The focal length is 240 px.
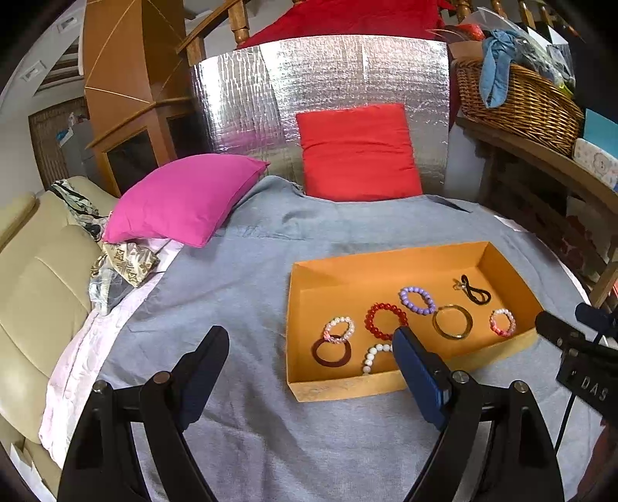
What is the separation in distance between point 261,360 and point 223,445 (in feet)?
0.441

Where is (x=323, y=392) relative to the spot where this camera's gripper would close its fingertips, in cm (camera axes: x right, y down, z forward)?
(1.6, 10.3, 10.0)

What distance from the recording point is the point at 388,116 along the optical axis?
2.288 ft

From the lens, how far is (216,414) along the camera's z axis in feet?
0.804

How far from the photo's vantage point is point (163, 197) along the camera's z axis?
42.7cm

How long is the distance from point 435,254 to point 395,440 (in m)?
0.290

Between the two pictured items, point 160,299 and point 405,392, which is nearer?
point 405,392

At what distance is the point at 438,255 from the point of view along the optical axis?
0.359 meters

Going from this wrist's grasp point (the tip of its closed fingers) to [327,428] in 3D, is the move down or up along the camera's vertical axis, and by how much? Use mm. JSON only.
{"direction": "down", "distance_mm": 151}

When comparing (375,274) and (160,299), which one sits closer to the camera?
(375,274)

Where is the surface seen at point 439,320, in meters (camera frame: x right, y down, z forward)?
(0.191, 0.080, 0.304)

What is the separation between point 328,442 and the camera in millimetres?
210

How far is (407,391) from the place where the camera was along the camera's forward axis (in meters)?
0.242

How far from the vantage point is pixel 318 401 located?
0.832 feet

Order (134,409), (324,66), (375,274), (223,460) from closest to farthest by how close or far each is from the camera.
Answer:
1. (134,409)
2. (223,460)
3. (375,274)
4. (324,66)

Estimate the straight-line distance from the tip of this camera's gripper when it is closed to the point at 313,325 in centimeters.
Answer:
21.9

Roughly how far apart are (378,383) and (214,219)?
39.7cm

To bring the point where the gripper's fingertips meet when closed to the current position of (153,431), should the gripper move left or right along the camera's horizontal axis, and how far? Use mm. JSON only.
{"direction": "left", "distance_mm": 42}

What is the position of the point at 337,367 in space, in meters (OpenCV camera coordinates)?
(0.035, 0.129, 0.279)

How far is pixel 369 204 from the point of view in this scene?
0.631 m

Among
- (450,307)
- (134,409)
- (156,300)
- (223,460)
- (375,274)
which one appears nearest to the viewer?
(134,409)

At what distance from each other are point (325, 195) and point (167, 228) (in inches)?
18.75

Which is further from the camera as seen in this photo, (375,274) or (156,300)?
(156,300)

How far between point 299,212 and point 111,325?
0.544 metres

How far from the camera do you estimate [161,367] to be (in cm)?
29.9

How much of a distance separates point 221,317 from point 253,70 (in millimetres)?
860

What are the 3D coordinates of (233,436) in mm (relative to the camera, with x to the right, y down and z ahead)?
(-91, 207, 221)
